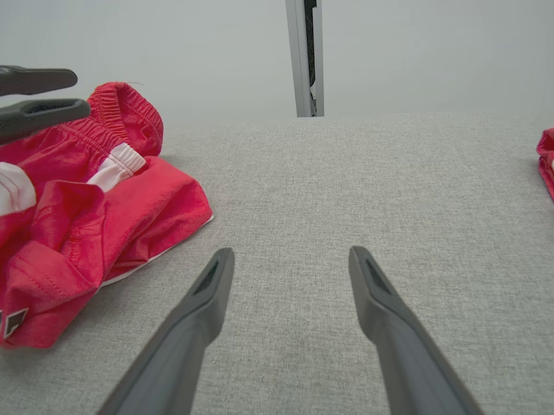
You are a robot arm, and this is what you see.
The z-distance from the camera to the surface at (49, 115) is 5.9 inches.
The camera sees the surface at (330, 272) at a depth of 6.6 inches.
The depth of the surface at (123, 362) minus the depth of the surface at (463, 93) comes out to -18.0 inches.
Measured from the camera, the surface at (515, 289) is 5.7 inches away.
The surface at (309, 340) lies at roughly 5.5 inches from the camera.
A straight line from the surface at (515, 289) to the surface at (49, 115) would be 10.3 inches long.
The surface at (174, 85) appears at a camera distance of 27.2 inches.
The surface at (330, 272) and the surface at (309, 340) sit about 1.7 inches from each other.
